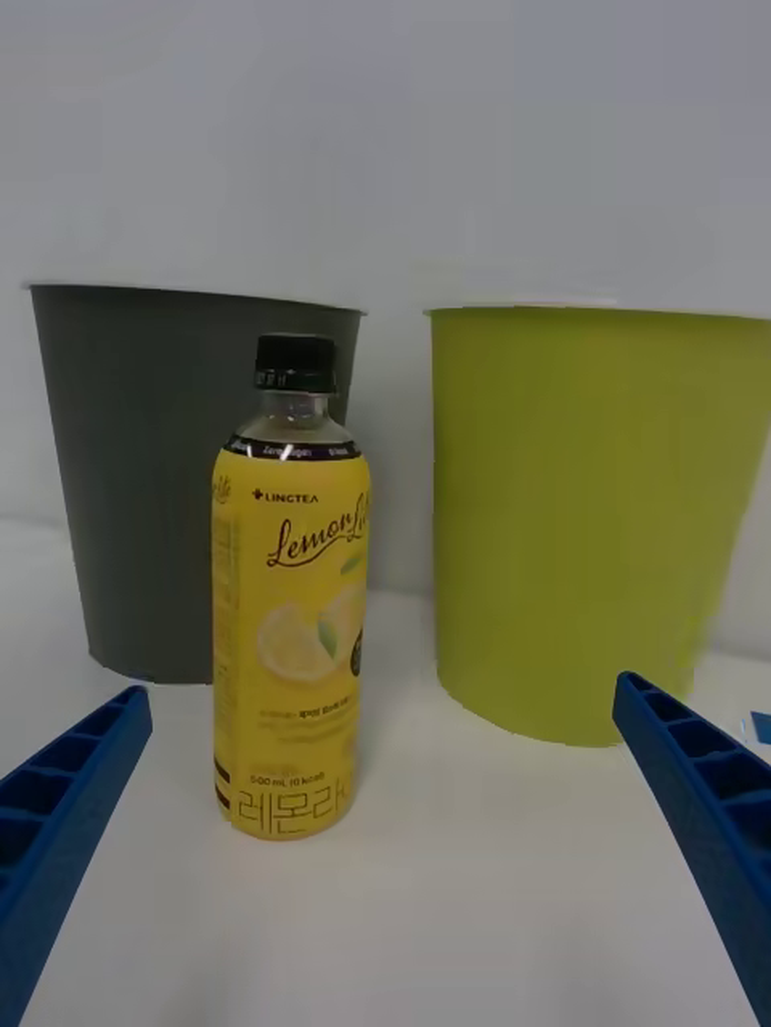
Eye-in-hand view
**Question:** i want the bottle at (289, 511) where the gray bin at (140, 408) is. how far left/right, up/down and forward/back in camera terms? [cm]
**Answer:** 9.4 to the left / 5.4 up / 10.3 forward

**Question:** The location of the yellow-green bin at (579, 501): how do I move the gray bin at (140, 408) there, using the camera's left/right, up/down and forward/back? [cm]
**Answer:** 22.2 to the right / 4.9 down / 2.3 back

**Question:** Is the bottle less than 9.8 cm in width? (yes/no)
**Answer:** Yes.

